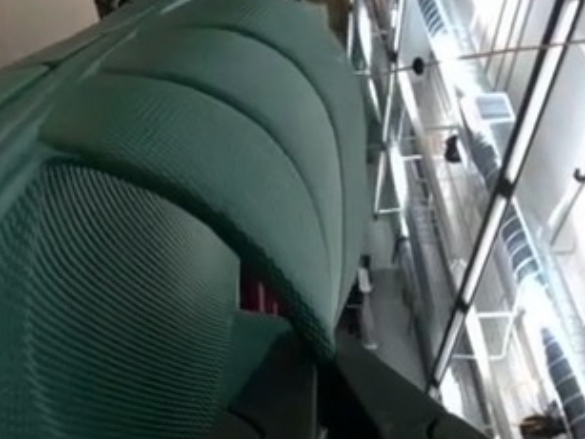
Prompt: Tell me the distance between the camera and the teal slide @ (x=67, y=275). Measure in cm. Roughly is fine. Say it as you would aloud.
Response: Twelve centimetres.

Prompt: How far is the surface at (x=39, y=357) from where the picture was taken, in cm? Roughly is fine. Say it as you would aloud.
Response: Eleven centimetres.

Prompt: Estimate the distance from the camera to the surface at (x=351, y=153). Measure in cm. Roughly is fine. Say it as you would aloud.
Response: Fourteen centimetres.

